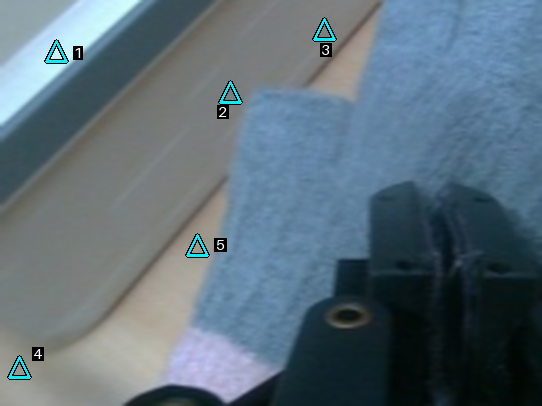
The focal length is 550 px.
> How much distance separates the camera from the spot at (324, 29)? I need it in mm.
240 millimeters
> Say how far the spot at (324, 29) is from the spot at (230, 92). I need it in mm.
57 millimeters
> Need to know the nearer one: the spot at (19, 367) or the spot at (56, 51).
the spot at (19, 367)
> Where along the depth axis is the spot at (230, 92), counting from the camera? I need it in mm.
214 millimeters
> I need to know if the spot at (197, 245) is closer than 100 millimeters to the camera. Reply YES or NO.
NO
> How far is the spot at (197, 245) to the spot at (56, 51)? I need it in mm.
168 millimeters
